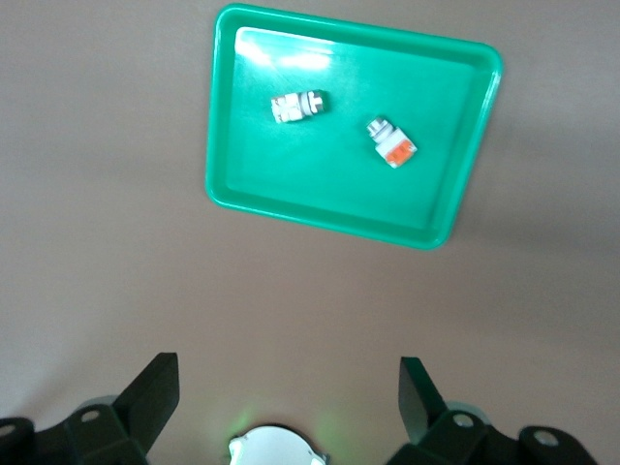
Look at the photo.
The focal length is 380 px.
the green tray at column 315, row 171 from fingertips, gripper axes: 0.5 inches right, 4.7 inches up, 14.2 inches forward.
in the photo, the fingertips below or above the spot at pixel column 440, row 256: Below.
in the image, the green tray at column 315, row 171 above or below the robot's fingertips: Above.
